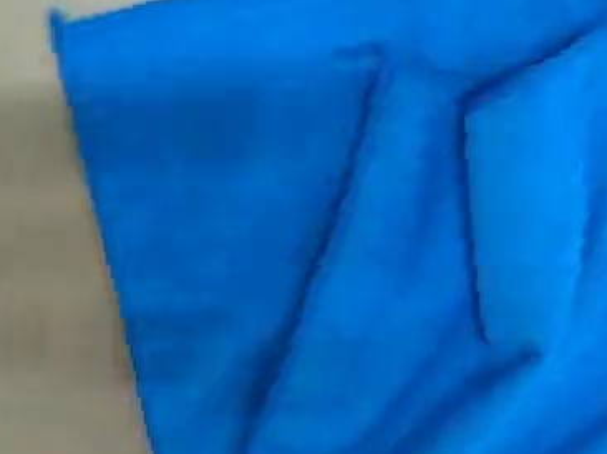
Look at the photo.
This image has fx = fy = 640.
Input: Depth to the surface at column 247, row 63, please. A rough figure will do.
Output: About 23 cm
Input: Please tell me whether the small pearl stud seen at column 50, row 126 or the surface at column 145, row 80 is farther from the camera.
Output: No small pearl stud in view
